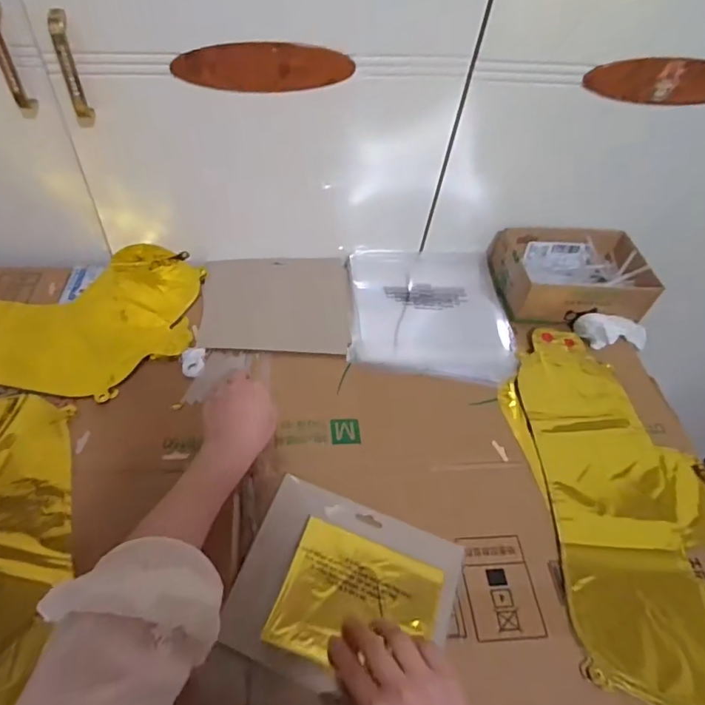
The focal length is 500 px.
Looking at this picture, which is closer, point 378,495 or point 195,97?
point 378,495

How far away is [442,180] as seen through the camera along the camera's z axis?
68.6 centimetres

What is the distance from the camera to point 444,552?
50.8 centimetres

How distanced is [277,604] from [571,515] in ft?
1.025

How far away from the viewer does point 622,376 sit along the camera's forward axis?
681 millimetres

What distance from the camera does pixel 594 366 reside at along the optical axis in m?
0.685

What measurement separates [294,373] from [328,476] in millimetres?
139

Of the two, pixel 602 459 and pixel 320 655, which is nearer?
pixel 320 655

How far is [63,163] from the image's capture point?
0.597 m

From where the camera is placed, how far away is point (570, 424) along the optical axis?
0.619 m

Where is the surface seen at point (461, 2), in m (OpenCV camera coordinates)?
(0.122, -0.395, 0.569)

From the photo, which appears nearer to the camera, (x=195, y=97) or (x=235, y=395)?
(x=235, y=395)

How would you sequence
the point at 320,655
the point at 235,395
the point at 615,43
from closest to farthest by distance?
1. the point at 320,655
2. the point at 235,395
3. the point at 615,43

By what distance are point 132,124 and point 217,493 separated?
0.459m

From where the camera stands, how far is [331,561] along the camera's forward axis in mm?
477

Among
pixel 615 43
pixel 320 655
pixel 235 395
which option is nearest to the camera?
pixel 320 655

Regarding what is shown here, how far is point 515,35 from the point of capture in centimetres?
58.2

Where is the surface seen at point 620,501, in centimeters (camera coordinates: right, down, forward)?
(28.7, 16.2, 56.8)

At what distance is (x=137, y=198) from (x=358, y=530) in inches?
19.67

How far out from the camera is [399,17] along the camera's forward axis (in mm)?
599

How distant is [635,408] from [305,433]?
0.416m

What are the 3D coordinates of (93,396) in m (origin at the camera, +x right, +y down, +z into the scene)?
(-0.301, 0.051, 0.554)

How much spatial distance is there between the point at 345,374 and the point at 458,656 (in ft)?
1.028
